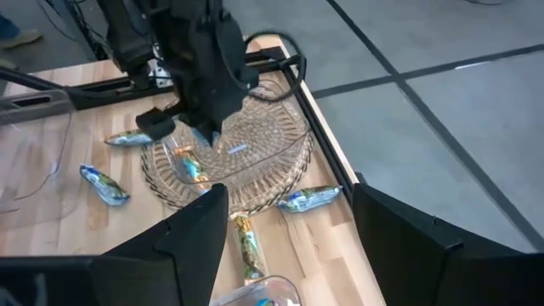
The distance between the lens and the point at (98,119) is 26.2 inches.
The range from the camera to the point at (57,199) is 21.4 inches.
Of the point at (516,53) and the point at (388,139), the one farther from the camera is the point at (516,53).
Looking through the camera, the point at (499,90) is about 78.7 inches away.
